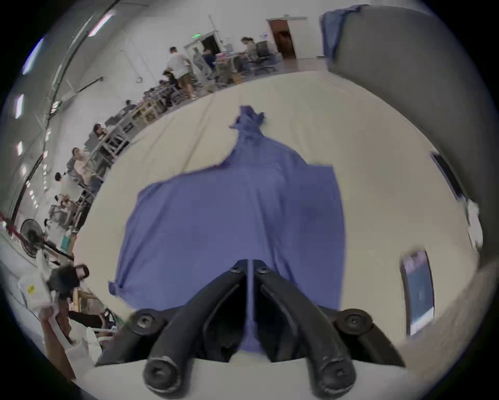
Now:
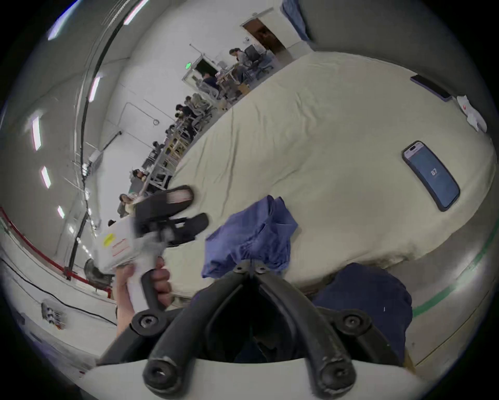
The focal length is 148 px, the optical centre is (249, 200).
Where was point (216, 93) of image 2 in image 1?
[209, 72]
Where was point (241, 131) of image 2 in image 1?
[210, 125]
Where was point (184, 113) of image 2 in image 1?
[169, 80]
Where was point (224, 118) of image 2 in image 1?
[204, 100]
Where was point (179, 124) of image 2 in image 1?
[160, 90]
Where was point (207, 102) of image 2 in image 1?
[195, 78]
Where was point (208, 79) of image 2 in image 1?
[207, 56]
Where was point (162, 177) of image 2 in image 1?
[118, 143]
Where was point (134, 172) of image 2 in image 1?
[95, 126]
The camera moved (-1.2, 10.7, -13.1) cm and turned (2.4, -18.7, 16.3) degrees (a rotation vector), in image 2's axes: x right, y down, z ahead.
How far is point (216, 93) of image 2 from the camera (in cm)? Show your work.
In image 1: (209, 72)
Lens distortion: too large to triangulate
Depth ≈ 325.0 cm
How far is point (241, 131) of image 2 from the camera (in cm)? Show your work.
In image 1: (210, 125)
Lens distortion: too large to triangulate
Depth ≈ 75.6 cm
